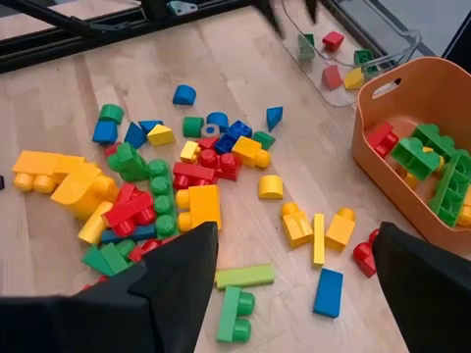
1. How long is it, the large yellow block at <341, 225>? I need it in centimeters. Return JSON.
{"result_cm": 6.2}
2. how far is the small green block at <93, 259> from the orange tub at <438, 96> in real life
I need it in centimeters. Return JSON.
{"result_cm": 55.8}
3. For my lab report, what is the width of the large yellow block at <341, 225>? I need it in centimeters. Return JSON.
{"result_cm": 3.1}
